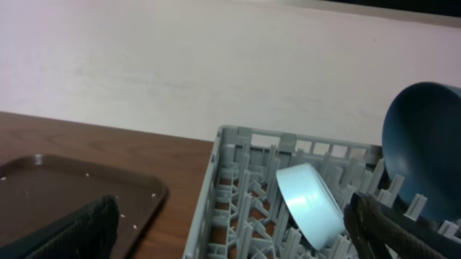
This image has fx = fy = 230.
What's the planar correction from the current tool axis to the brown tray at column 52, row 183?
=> 31 cm left and 18 cm down
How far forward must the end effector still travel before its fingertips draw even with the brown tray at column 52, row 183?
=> 25 cm
